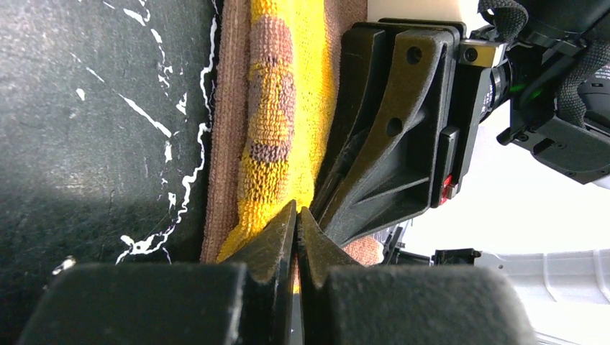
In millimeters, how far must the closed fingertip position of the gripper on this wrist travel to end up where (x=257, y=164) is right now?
50

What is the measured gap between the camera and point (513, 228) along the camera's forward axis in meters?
0.690

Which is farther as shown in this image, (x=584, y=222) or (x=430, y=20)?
(x=584, y=222)

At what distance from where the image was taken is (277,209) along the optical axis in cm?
11.6

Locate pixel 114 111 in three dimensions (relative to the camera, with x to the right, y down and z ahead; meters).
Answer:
(-0.046, -0.016, 0.077)

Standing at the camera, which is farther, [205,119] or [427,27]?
[427,27]

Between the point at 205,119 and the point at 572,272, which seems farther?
the point at 572,272

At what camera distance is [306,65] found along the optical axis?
0.447ft

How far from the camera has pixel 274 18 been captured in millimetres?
102

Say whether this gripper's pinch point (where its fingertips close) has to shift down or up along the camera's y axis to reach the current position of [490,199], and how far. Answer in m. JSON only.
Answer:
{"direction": "down", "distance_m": 0.035}

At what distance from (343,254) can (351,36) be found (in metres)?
0.118

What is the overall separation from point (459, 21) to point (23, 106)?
0.537 feet

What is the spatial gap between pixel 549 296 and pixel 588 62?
1.093ft

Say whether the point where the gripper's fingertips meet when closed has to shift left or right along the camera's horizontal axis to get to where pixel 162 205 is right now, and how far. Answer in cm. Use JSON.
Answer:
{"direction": "left", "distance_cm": 3.9}

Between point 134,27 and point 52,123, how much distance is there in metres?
0.032

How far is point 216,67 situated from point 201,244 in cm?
6.3

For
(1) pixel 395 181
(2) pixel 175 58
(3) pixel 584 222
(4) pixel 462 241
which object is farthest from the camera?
(4) pixel 462 241

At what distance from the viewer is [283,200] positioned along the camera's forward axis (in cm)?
11.8

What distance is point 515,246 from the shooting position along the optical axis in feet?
2.296

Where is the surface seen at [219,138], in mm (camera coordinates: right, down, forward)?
(-27, -13, 107)

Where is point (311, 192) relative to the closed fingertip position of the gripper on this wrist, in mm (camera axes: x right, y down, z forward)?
(8, -11, 3)

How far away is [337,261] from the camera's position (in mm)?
84

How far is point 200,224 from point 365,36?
0.385ft

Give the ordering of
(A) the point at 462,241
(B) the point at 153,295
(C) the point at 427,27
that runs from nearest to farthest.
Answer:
(B) the point at 153,295, (C) the point at 427,27, (A) the point at 462,241

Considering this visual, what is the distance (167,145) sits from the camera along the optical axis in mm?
93

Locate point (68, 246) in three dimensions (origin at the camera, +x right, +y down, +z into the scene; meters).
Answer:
(-0.053, 0.016, 0.071)

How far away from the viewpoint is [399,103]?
145 mm
